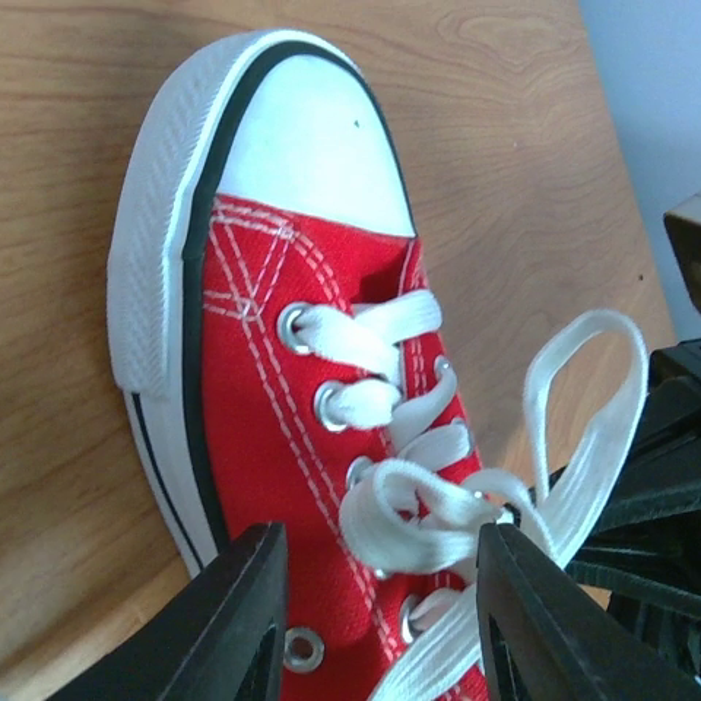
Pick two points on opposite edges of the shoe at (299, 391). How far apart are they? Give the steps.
True size ≈ 7.3 cm
Opposite edges: (142, 461), (436, 332)
Apparent size = √((436 − 142)² + (461 − 332)²) = 321 px
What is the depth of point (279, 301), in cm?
10.8
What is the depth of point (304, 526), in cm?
10.2
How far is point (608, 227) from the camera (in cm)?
46.1
